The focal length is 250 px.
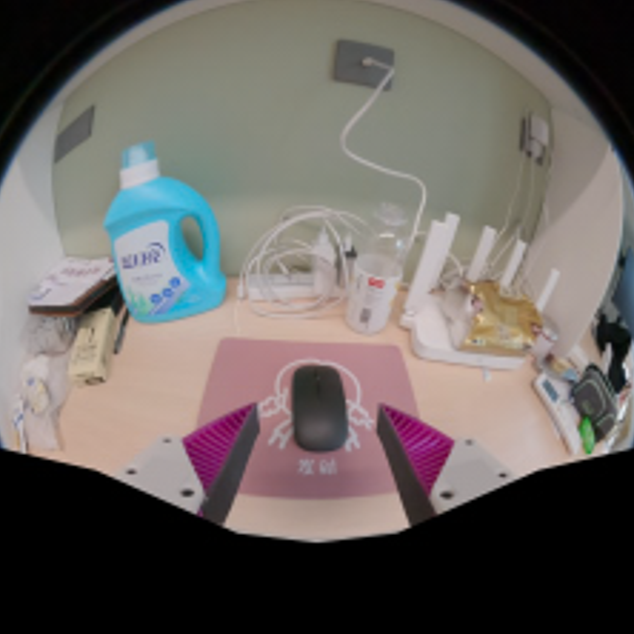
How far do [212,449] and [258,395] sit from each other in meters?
0.186

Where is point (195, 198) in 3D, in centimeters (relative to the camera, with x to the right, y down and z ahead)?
(-16.3, -15.9, 27.9)

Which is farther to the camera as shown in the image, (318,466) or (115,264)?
(115,264)

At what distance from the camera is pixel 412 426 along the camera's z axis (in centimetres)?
12.0

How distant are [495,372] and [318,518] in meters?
0.341

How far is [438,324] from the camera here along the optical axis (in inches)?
13.85

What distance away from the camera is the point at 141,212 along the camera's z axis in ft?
0.774

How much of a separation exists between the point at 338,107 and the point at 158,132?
0.295 metres

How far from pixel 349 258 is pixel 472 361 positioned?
249mm

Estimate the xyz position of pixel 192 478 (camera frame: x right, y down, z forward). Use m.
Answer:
(-0.046, 0.060, 0.070)

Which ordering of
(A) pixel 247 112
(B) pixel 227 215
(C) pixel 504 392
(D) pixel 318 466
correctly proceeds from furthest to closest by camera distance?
(B) pixel 227 215 > (C) pixel 504 392 > (A) pixel 247 112 > (D) pixel 318 466

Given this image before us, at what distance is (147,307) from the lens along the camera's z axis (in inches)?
12.64

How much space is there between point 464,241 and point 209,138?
0.488 m

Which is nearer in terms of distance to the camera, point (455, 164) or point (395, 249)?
point (395, 249)

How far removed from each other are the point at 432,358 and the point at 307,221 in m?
0.290

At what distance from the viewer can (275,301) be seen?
1.325 ft

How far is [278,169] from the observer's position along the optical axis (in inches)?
13.20

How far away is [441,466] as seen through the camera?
0.080 metres

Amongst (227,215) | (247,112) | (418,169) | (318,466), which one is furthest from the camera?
(227,215)

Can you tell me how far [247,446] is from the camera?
0.393 ft

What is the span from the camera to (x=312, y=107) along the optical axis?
268 mm

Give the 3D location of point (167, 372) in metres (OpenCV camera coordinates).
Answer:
(-0.201, 0.075, 0.286)

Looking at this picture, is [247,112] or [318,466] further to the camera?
[247,112]
